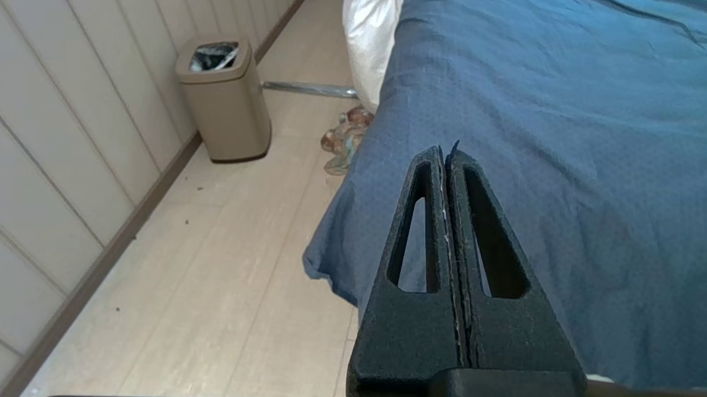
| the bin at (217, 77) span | 37 centimetres |
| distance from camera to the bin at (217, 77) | 113 centimetres |
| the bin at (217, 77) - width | 19 centimetres |
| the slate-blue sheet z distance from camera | 53 centimetres |
